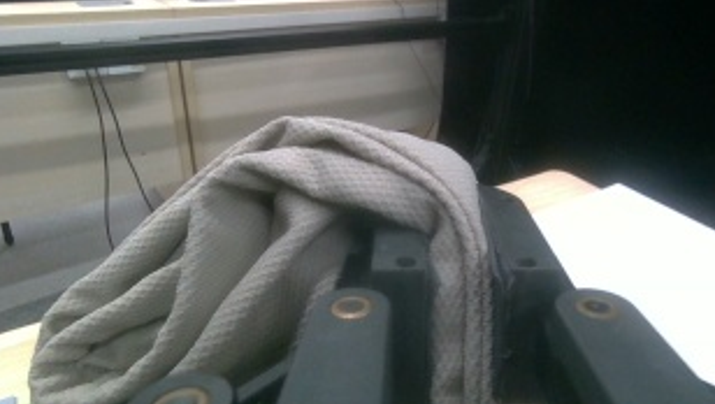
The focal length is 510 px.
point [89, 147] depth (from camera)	132.9cm.
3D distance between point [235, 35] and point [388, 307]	111.7cm.
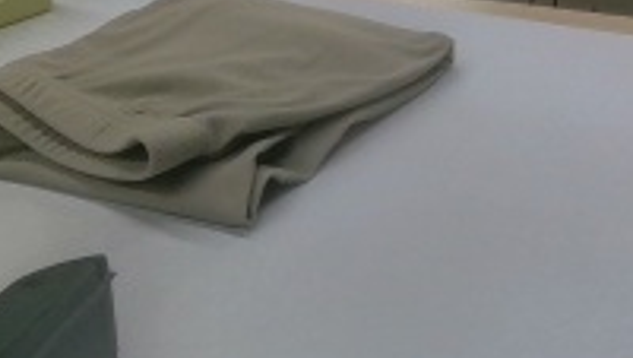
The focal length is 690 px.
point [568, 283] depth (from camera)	21.6cm.
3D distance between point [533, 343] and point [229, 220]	11.8cm.
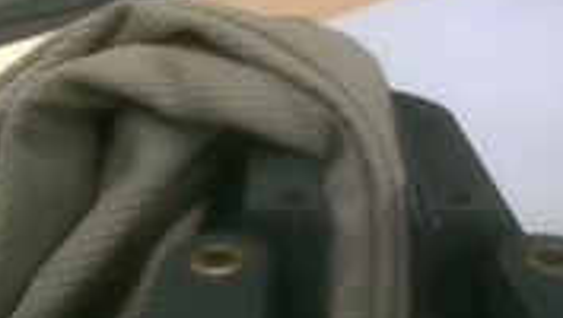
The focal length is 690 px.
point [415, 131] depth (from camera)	9.6cm.
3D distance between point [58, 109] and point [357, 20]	38.0cm.
